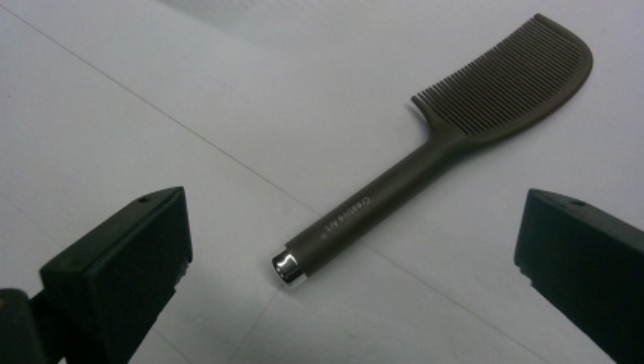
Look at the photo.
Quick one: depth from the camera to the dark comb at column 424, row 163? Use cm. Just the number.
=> 16.1
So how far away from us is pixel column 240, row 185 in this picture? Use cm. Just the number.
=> 18.0
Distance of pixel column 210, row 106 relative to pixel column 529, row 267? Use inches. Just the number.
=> 7.0
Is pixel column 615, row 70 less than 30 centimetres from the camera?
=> Yes
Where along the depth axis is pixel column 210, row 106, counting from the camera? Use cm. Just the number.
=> 19.8
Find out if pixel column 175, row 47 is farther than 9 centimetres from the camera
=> Yes
